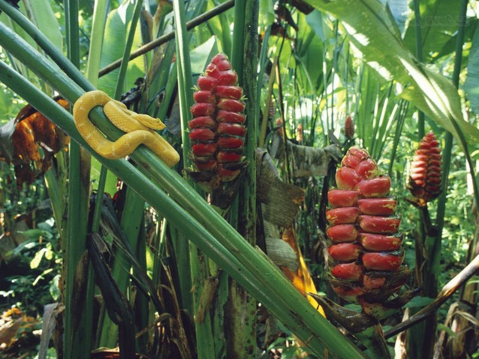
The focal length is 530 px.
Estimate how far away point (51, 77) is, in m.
0.51
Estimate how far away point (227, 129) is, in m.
0.67
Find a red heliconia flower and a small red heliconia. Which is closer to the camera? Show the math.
Red heliconia flower: pixel (363, 233), depth: about 57.4 cm
Small red heliconia: pixel (426, 170), depth: about 104.2 cm
Comparison: 57.4 < 104.2
Answer: red heliconia flower
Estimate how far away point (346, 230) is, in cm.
57.7
